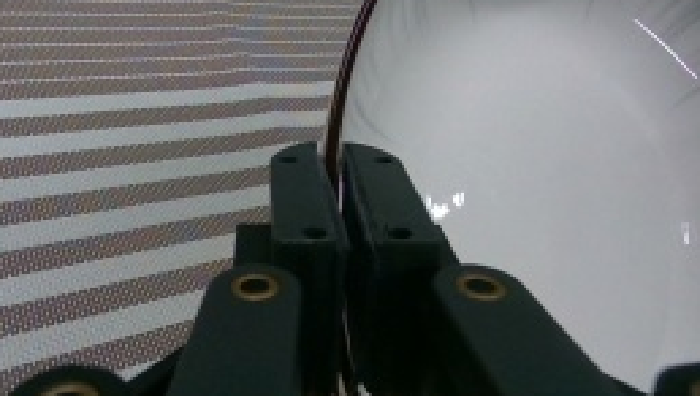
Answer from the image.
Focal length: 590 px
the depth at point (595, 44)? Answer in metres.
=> about 0.191m
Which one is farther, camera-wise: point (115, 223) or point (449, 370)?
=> point (115, 223)
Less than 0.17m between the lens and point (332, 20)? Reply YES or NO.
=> NO
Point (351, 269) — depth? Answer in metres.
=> about 0.088m
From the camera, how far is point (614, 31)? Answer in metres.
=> about 0.192m
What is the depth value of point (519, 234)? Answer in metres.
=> about 0.178m
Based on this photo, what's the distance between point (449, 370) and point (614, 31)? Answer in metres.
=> about 0.159m
